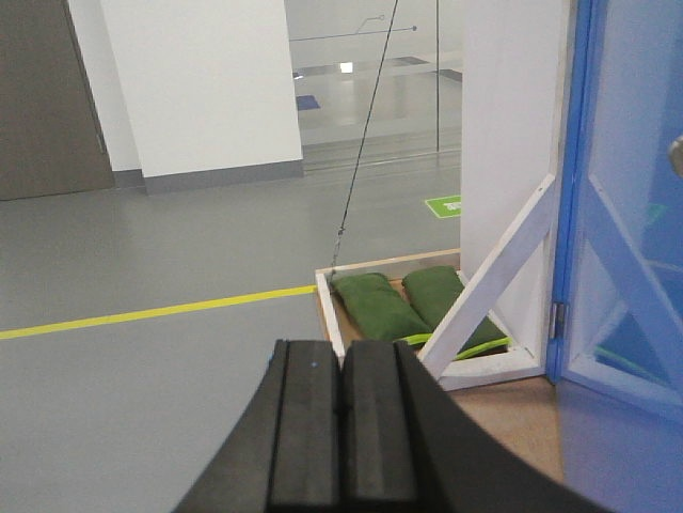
How much distance separates the camera from the white post near [512, 128]?
(a) 6.3 m
(b) 1.4 m
(c) 0.6 m
(d) 3.0 m
(b) 1.4 m
Please tell me whether the spot at [343, 250] or the small grey hinge near [557, 319] is farther from the camera.
(a) the spot at [343, 250]
(b) the small grey hinge near [557, 319]
(a) the spot at [343, 250]
Could you check which is nearer to the camera, the spot at [377, 374] or the white brace near [491, 280]?
(a) the white brace near [491, 280]
(b) the spot at [377, 374]
(b) the spot at [377, 374]
If I drew a straight line from the small grey hinge near [557, 319] to the spot at [343, 250], how long would it be?
(a) 0.6 m
(b) 1.2 m
(b) 1.2 m
